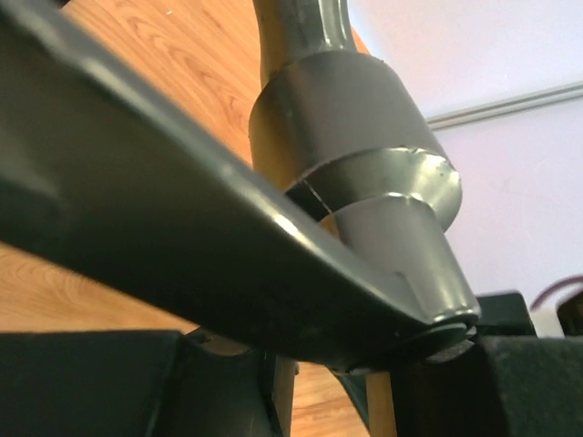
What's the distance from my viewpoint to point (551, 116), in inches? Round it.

33

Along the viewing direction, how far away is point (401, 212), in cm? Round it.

7

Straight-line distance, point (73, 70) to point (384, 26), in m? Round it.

0.80

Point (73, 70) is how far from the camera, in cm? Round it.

3

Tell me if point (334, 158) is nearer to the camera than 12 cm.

Yes

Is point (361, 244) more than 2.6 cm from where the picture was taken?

Yes

